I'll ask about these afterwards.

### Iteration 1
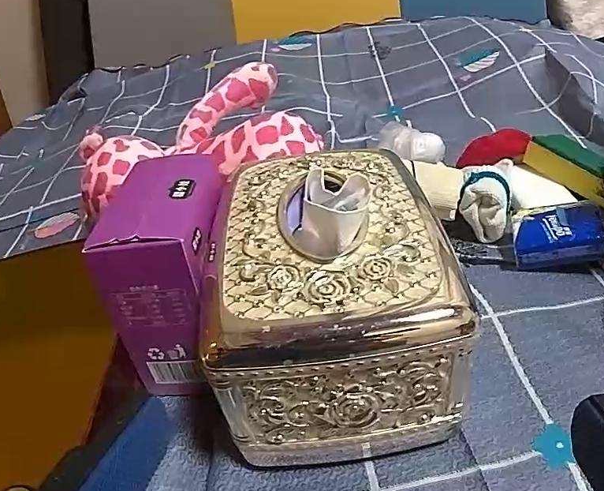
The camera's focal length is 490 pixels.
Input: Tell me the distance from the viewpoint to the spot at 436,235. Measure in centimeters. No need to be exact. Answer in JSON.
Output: {"result_cm": 23}
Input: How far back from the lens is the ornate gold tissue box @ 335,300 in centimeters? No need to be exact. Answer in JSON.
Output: {"result_cm": 20}
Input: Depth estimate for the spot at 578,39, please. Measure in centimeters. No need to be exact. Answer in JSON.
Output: {"result_cm": 75}

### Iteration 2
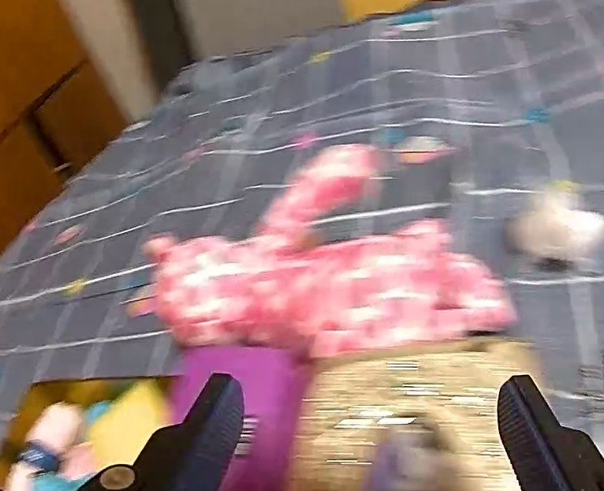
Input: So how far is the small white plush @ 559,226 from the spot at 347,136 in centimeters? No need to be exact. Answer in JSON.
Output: {"result_cm": 35}
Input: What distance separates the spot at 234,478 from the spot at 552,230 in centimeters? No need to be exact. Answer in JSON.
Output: {"result_cm": 28}
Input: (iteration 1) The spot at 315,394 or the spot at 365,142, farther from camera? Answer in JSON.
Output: {"result": "spot at 365,142"}
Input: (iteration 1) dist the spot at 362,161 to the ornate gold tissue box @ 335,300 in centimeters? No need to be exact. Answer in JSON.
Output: {"result_cm": 13}
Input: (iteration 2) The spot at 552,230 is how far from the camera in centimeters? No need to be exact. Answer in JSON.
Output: {"result_cm": 32}
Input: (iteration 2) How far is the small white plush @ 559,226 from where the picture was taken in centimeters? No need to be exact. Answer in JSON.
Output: {"result_cm": 32}
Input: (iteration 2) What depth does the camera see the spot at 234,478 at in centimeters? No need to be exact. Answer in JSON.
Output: {"result_cm": 19}
